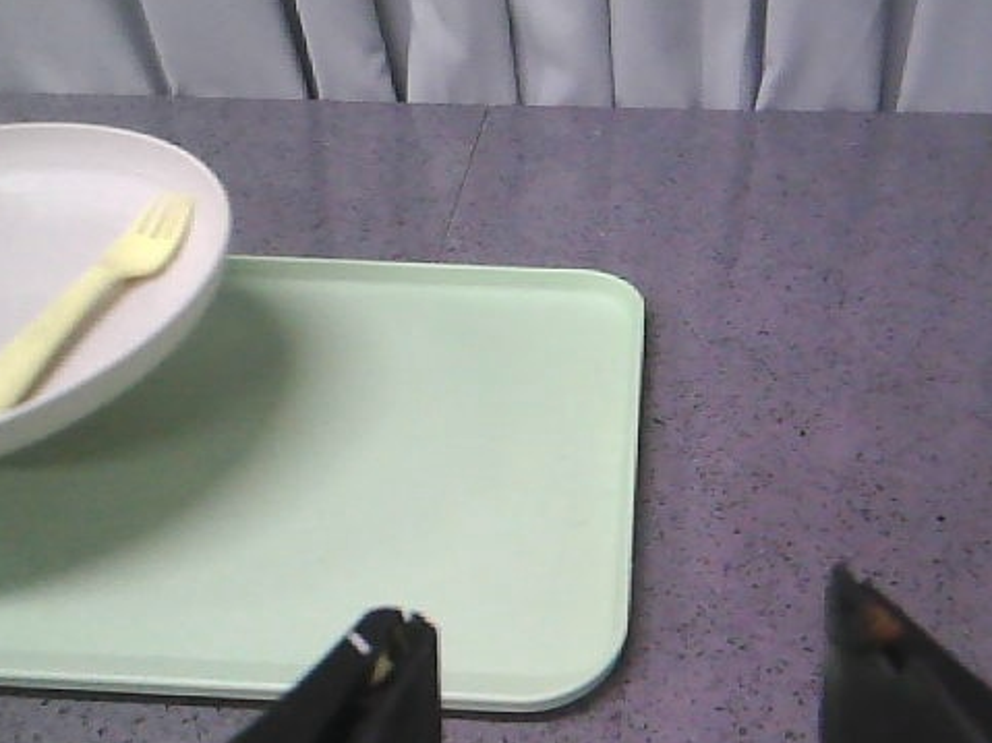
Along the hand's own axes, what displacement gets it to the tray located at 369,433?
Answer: You'd move 0.108 m to the left, 0.101 m down and 0.312 m forward.
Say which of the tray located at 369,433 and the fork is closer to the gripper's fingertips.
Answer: Closer one's the tray.
